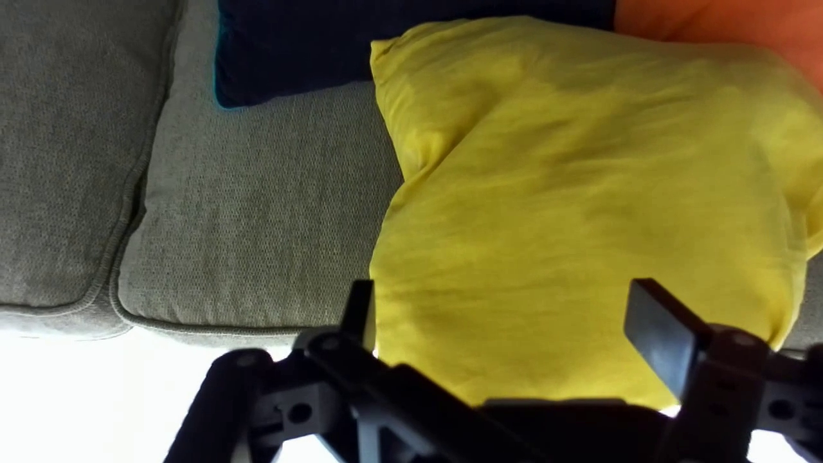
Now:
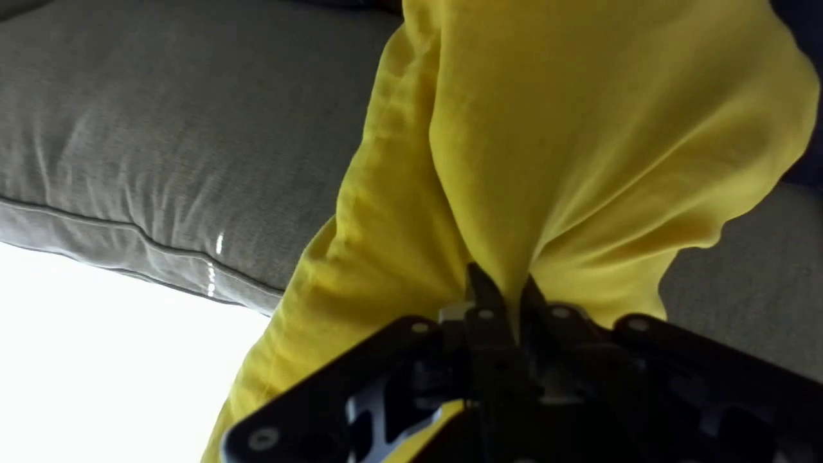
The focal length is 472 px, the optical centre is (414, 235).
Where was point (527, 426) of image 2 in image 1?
on the gripper
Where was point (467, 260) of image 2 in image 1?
moved
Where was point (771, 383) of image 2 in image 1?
on the gripper
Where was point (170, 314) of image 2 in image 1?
out of view
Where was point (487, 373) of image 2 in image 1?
on the gripper
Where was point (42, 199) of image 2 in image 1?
out of view
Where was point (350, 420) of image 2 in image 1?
on the gripper
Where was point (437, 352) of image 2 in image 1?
on the gripper
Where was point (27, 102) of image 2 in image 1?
out of view
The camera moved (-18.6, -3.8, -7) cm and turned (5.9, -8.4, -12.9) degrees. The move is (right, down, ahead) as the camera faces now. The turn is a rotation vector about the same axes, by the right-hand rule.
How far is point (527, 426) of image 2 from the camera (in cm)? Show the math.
Match in image 1: it moves with the camera, so can't triangulate
Depth by eye ~ 7.8 cm
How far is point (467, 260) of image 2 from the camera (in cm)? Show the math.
Match in image 1: it moved, so can't triangulate
Depth by eye ~ 18.0 cm
